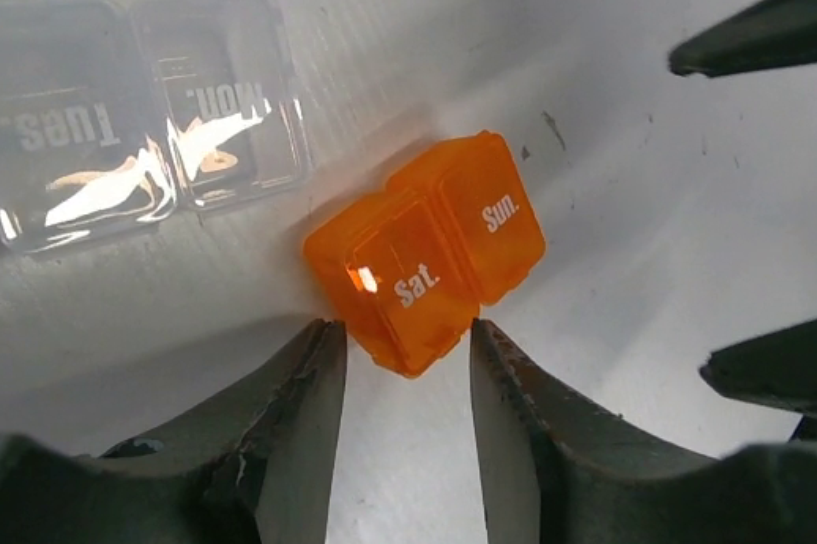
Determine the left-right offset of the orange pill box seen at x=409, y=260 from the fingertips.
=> right 1 mm
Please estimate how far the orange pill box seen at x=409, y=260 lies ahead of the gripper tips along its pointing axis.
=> ~9 mm
